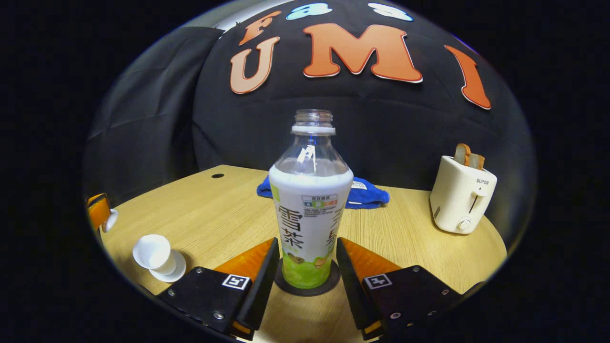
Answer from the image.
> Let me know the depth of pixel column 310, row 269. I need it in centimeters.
11.1
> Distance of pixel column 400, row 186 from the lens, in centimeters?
46.4
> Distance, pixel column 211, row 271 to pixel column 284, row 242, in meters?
0.069
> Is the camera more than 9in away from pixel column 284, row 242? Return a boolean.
false
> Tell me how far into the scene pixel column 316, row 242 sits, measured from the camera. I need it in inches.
3.8
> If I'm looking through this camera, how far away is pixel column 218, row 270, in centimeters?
6.9
